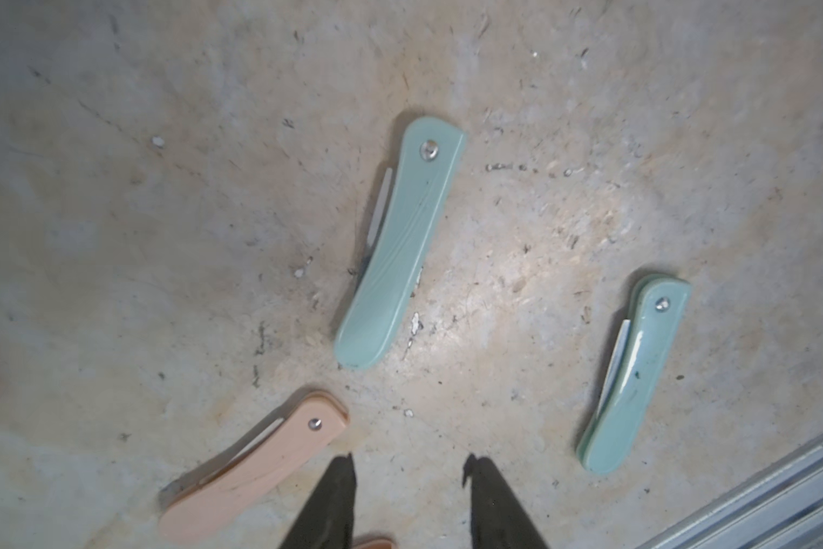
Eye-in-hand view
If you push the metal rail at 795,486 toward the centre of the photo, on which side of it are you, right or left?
right
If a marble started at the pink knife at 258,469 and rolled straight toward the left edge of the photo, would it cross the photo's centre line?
no
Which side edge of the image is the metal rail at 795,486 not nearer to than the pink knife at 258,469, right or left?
left
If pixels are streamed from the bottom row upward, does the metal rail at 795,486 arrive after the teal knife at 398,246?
no
